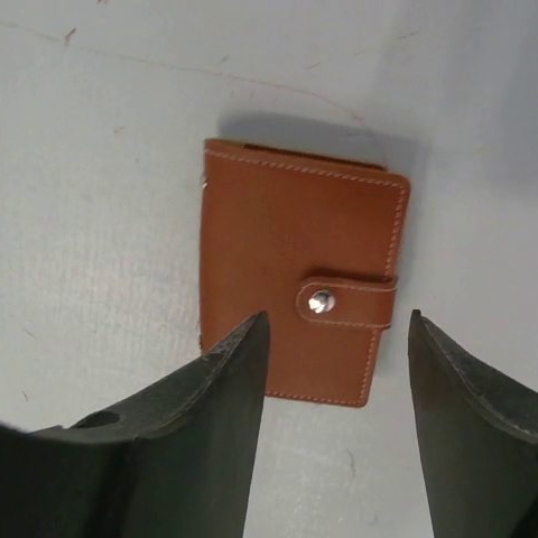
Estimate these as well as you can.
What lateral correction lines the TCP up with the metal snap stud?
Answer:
0.6 cm left
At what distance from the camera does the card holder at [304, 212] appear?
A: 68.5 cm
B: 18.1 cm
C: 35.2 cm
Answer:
B
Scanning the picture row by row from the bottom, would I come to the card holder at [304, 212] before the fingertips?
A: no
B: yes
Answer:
A
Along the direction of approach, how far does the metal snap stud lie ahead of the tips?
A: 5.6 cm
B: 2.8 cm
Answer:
B
